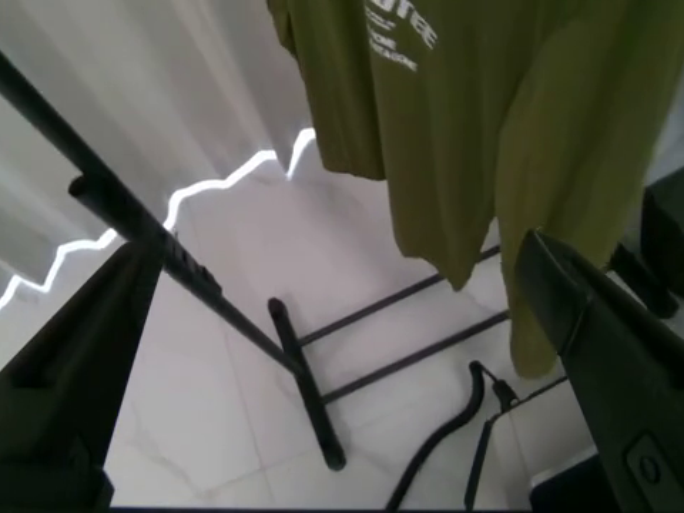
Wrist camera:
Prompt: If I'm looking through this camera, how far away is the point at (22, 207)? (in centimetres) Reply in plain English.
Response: Somewhere near 113.0 cm.

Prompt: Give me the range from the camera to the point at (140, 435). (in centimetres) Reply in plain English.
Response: I'd say 103.4 cm.

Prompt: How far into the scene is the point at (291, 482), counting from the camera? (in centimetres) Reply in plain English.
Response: Roughly 94.1 cm from the viewpoint.

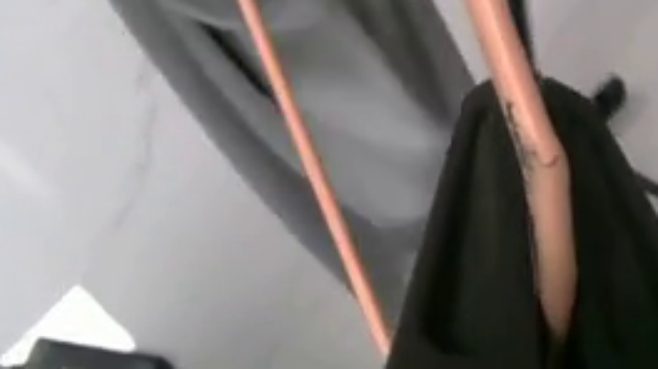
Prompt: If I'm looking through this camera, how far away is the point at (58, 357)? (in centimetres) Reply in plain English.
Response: Somewhere near 120.9 cm.

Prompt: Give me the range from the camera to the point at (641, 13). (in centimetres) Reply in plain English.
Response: I'd say 124.6 cm.

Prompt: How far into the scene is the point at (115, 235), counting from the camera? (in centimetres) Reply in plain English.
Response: Roughly 132.3 cm from the viewpoint.

